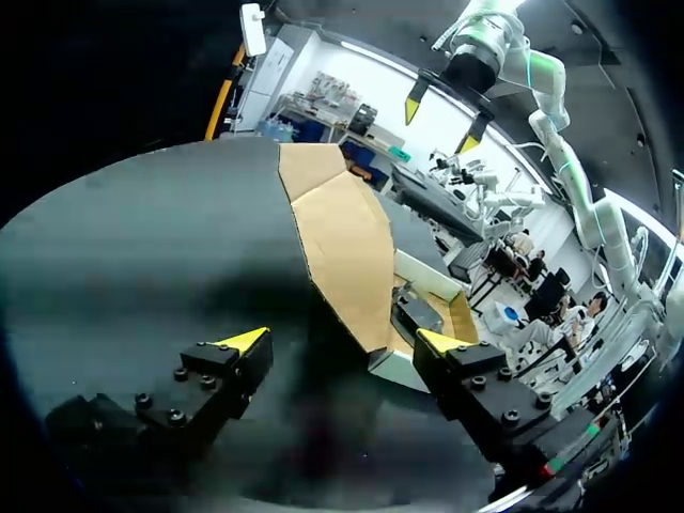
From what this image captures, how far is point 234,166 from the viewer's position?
0.41m

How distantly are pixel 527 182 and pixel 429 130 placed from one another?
2.83 metres

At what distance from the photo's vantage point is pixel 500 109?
318.1cm

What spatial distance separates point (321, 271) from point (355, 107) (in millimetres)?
5051

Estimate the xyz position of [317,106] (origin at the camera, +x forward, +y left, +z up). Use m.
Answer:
(4.176, 0.564, 3.157)

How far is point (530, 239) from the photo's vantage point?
12.379 ft

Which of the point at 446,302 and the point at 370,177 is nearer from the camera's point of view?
the point at 446,302

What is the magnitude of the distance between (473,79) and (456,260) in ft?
6.41

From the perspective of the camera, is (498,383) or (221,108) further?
(221,108)

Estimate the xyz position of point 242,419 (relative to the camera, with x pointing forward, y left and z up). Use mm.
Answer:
(109, 69, -114)

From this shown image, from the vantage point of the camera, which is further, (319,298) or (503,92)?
(503,92)

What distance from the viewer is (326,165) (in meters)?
0.21

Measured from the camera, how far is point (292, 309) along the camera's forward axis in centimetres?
21.2

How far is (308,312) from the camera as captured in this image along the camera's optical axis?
0.714ft

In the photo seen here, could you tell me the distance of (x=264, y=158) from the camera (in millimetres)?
521

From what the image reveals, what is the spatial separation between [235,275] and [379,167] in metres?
4.66

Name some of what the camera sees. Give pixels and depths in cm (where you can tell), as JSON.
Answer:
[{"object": "metal phone stand", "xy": [419, 312], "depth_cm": 27.0}, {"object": "table", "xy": [140, 246]}, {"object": "lid", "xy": [342, 229]}]

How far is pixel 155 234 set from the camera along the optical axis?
0.18 m
